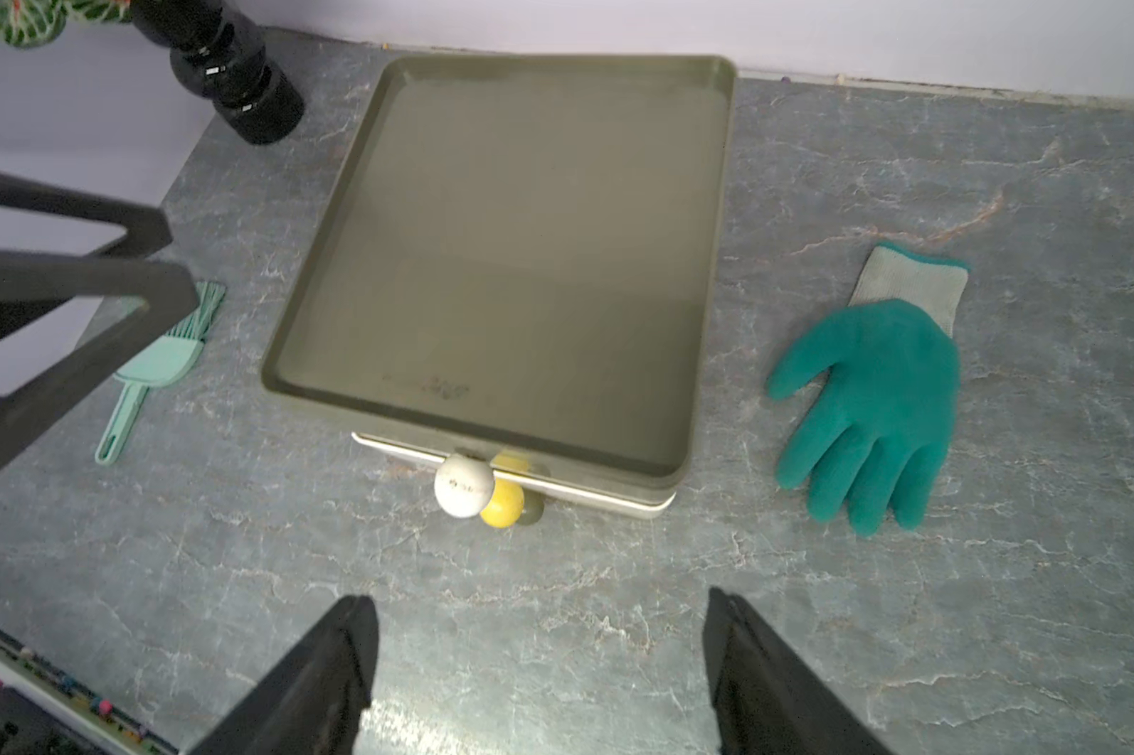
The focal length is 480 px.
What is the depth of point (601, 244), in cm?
20.8
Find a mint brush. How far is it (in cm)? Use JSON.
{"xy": [159, 369], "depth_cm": 50.4}
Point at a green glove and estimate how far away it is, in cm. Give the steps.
Position in the image: (871, 397)
Opposite edges: (829, 520), (903, 251)
Size in the image = sqrt((903 - 829)^2 + (520 - 251)^2) = 279 px
True size ≈ 22.0 cm
Depth = focal length * true size / size in the image = 480 * 22.0 / 279 = 37.8 cm
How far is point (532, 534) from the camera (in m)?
0.39
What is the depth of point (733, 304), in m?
0.42
